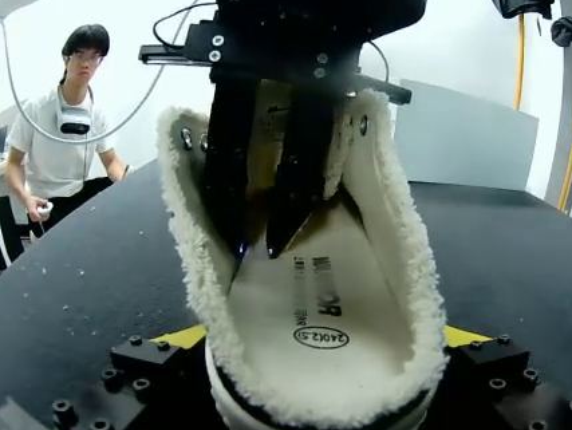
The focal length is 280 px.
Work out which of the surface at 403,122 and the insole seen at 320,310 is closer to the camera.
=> The insole seen at 320,310
